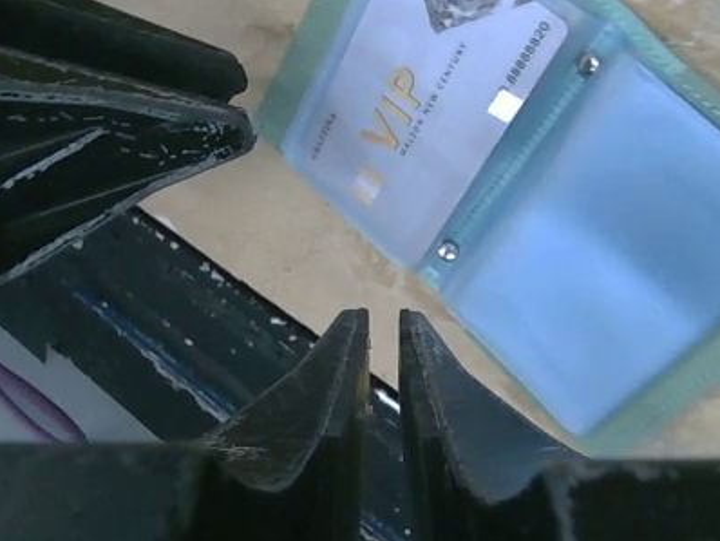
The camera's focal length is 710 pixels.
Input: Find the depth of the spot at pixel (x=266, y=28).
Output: 233 mm
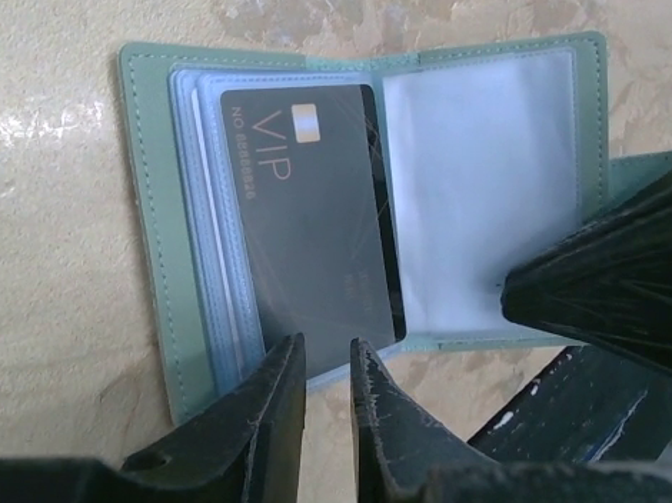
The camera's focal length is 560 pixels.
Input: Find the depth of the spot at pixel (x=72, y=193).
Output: 139 mm
